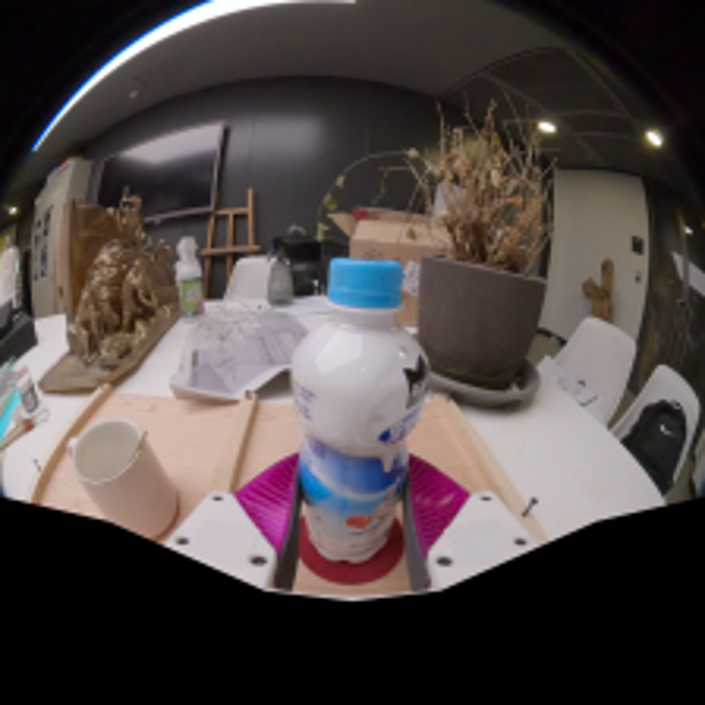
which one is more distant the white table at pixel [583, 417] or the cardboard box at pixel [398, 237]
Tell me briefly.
Looks like the cardboard box.
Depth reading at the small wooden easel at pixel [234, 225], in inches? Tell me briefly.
It's roughly 78.8 inches from the lens.
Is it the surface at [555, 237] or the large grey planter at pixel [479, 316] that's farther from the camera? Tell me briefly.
That would be the surface at [555, 237].
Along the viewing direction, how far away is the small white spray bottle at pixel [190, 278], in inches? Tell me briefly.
Estimated at 23.4 inches.
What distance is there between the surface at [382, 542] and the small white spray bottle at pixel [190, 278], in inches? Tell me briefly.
About 27.4 inches, straight-line.
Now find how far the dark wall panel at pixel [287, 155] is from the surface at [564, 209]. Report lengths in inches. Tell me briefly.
roughly 140.7 inches
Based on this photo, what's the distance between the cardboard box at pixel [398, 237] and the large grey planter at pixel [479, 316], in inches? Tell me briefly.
It's about 15.2 inches.
